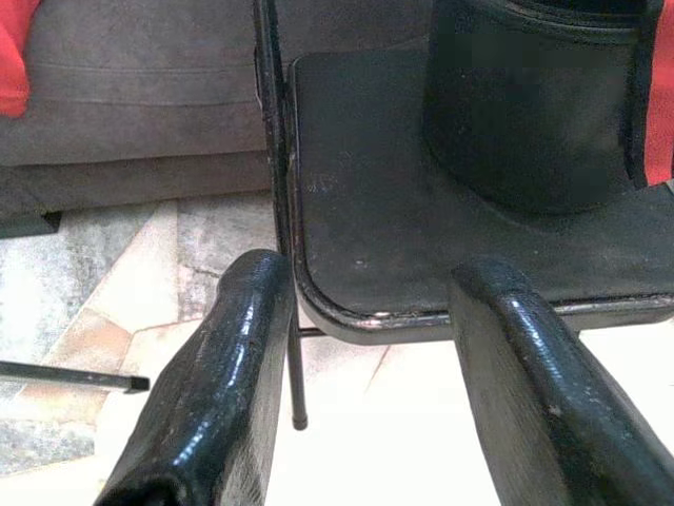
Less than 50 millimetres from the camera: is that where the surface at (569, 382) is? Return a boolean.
False

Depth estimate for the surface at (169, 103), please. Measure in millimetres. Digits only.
568

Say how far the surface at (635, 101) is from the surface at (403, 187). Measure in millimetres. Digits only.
195

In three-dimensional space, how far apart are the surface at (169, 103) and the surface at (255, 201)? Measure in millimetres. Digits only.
358

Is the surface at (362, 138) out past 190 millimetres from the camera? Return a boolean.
True

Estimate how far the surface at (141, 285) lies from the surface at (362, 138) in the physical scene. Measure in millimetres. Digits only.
568

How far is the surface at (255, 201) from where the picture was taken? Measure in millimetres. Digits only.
911

